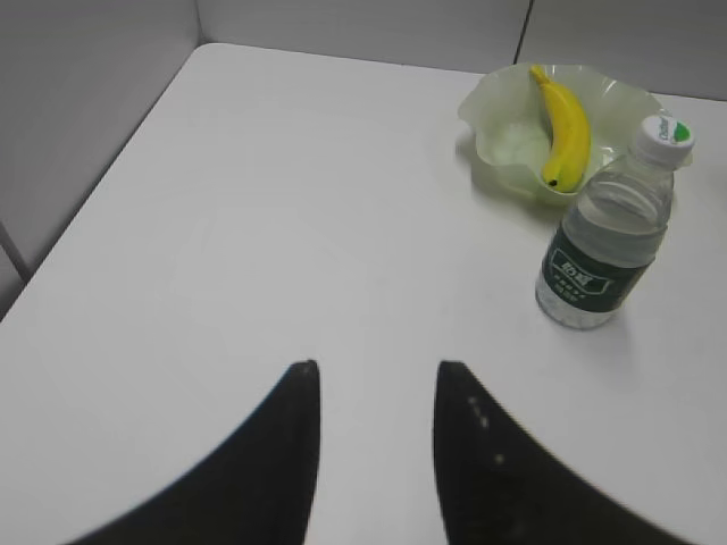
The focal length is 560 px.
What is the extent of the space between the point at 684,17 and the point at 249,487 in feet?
2.362

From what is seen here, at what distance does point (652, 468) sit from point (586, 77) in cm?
41.2

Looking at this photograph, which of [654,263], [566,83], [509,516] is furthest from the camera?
[566,83]

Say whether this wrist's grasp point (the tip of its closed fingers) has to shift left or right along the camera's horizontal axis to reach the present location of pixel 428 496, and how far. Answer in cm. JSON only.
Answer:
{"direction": "right", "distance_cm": 3.7}

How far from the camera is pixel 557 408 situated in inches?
15.31

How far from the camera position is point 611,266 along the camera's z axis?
1.243 feet

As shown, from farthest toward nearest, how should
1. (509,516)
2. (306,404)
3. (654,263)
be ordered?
(654,263) > (306,404) > (509,516)

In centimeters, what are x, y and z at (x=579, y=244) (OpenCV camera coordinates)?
(14.8, -0.5, 38.4)

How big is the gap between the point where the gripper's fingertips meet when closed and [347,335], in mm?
301

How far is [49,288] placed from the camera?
432 millimetres

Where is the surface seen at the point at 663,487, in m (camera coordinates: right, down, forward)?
(0.190, 0.148, 0.356)

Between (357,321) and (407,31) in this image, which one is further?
(407,31)

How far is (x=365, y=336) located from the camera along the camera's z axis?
0.419m

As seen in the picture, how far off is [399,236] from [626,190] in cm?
19.6

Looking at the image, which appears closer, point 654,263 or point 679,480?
point 679,480

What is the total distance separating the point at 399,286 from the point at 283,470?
37.6 cm

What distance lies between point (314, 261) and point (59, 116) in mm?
233

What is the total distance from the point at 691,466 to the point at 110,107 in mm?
547

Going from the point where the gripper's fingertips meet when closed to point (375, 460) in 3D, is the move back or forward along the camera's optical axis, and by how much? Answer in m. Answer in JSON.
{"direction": "forward", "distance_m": 0.236}

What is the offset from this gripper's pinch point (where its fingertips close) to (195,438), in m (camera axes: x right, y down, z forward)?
(-0.109, 0.084, 0.239)

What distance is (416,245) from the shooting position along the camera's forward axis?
19.18 inches

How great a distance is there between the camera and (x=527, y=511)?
67 mm

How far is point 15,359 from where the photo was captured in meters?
0.389

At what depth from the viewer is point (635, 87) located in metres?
0.589

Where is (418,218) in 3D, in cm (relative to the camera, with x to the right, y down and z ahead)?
(5.0, -3.1, 51.1)

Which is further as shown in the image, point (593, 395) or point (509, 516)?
point (593, 395)

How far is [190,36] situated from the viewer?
26.71 inches
